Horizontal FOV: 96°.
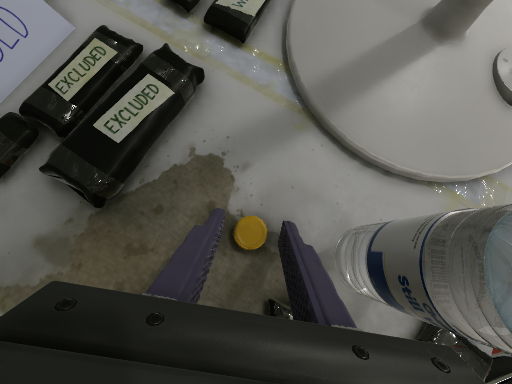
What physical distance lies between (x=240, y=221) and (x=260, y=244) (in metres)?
0.03

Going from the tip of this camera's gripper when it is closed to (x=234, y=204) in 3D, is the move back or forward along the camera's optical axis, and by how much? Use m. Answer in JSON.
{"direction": "forward", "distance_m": 0.020}

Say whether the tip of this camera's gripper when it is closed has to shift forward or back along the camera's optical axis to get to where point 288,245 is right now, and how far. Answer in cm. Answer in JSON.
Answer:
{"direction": "back", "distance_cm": 4.2}

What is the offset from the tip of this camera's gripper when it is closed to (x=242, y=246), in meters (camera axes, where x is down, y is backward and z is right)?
(0.017, 0.000, -0.009)

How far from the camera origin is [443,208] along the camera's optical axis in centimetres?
24.3

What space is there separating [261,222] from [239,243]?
0.03 metres

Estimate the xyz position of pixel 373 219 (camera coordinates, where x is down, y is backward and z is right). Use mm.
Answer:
(28, -234, 119)

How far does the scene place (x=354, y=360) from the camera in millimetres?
63

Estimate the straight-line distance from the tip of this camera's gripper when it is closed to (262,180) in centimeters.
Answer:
5.2

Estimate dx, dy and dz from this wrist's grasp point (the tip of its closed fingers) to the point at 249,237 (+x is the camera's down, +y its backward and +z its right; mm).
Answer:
(9, -2, -3)

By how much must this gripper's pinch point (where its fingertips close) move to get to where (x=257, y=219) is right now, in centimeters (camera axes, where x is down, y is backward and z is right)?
(-0.6, -0.5, 0.5)

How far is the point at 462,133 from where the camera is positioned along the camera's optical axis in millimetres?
238

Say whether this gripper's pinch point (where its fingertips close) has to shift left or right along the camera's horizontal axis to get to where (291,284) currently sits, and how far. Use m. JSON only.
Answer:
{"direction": "right", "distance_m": 0.024}

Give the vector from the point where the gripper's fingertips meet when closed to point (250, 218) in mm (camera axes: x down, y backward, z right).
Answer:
(-7, -5, -2)

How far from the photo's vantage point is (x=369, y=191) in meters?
0.24

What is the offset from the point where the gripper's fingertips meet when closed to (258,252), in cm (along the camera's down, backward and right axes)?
(2.5, -1.2, 0.6)

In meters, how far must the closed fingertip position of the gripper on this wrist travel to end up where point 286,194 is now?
0.05

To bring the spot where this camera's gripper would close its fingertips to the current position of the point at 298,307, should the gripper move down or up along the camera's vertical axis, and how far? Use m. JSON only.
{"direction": "down", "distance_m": 0.027}

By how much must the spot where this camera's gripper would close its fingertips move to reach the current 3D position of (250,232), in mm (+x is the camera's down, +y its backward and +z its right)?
(5, -3, -2)

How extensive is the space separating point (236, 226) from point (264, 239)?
0.03 metres
